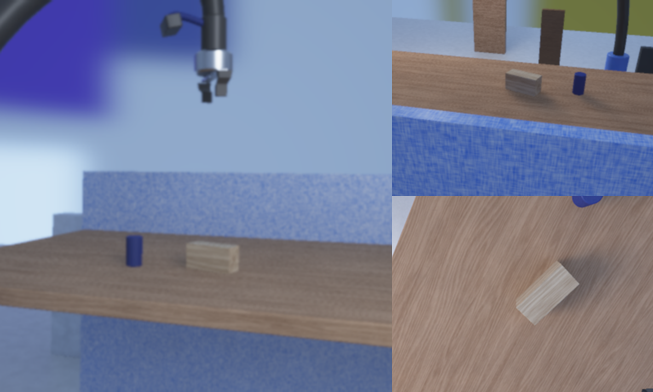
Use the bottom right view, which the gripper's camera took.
Please compare point (499, 339) and the block at (546, 293) and say which is nearer to the camera. Answer: the block at (546, 293)
Say the depth of point (634, 256). Report lengths in inches. Answer: 18.1 inches
Estimate how far from the lens point (503, 233) is. Report lengths in inches. Answer: 17.5 inches
Could you estimate how far point (649, 201) is from the camera? Report lengths in inches. Answer: 17.2 inches
